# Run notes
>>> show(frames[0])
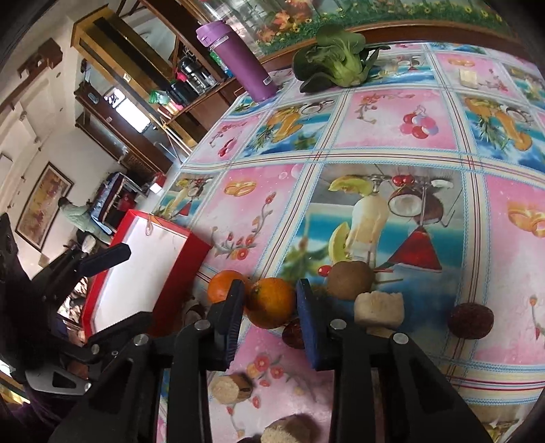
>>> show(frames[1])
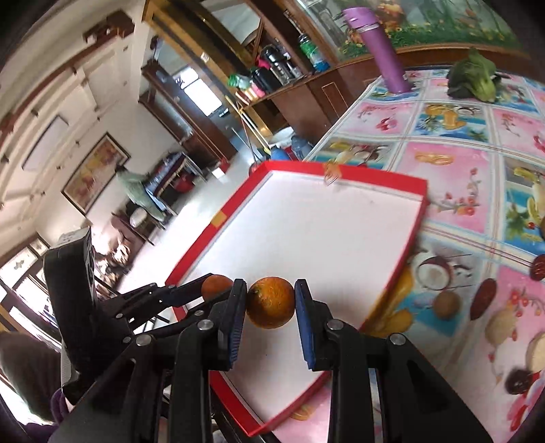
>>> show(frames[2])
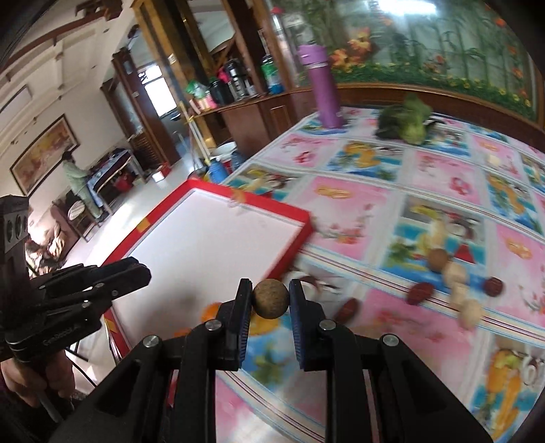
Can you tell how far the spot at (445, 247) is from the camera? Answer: 16.8 centimeters
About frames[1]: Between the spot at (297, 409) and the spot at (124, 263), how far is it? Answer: 450.5 centimeters
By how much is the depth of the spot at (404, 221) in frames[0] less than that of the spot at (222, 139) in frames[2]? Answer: 191.1 centimeters
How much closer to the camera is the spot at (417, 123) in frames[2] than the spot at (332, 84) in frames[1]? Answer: 83.5 centimeters
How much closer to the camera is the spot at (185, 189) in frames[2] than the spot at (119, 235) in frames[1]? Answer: 317.1 centimeters
